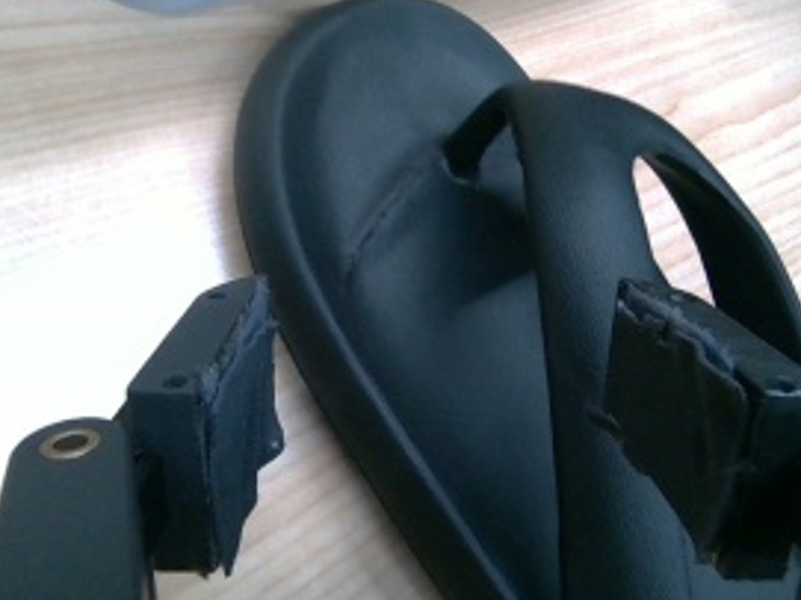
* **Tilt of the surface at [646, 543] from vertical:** 61 deg
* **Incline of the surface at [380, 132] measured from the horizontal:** 5 deg
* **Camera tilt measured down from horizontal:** 58 deg
